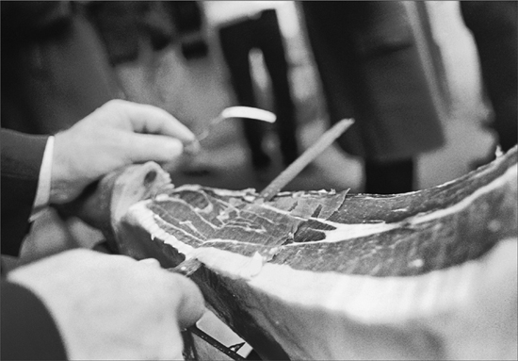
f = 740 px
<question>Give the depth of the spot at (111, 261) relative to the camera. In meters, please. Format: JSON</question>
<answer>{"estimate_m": 0.471}</answer>
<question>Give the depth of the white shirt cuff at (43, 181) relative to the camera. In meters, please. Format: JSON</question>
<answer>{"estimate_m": 0.722}</answer>
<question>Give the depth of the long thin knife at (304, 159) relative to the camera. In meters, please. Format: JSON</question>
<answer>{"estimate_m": 0.671}</answer>
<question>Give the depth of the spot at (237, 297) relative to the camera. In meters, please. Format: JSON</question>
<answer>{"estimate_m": 0.535}</answer>
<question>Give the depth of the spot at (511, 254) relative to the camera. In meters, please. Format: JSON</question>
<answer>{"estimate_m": 0.454}</answer>
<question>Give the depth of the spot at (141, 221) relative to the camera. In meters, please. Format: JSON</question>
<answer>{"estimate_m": 0.637}</answer>
